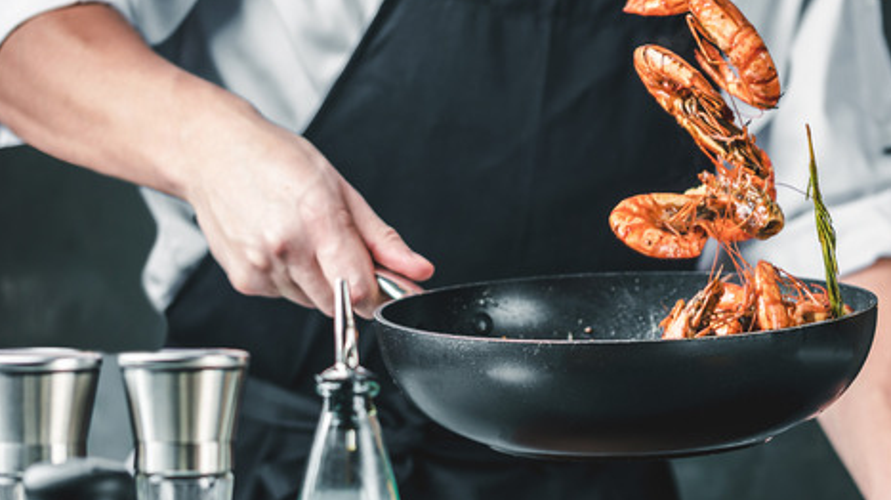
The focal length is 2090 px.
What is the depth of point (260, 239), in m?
1.187
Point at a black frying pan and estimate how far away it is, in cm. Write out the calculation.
Pixel: (609, 365)
Endpoints: (384, 354), (853, 376)
Size in pixels = √((853 − 384)² + (376 − 354)²) = 470 px
Actual size ≈ 22.7 cm
Depth = focal length × actual size / size in pixels = 2090 × 22.7 / 470 = 100.9 cm
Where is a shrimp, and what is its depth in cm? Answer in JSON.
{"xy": [714, 31], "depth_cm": 117.1}
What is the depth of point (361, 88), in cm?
151.1
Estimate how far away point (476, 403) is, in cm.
101.7
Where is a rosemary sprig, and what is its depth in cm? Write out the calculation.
Pixel: (825, 231)
Endpoints: (806, 125), (838, 315)
Size in pixels = √((838 − 806)² + (315 − 125)²) = 193 px
Actual size ≈ 11.0 cm
Depth = focal length × actual size / size in pixels = 2090 × 11.0 / 193 = 119.1 cm
